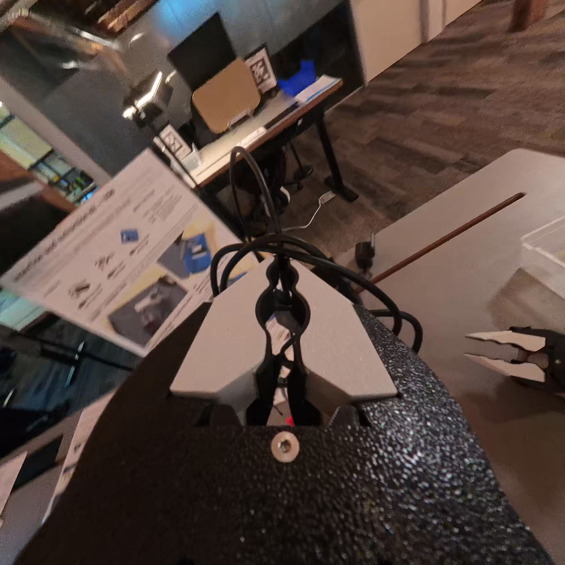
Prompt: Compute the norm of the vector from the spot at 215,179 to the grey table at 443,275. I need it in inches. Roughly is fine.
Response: 58

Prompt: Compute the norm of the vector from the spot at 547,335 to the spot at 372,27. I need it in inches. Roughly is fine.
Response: 174

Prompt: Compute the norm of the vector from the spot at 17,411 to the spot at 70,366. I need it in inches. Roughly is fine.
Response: 52

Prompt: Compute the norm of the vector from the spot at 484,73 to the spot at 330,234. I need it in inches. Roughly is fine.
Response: 88

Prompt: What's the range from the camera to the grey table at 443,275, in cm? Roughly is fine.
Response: 65

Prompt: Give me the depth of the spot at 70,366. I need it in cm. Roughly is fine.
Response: 274

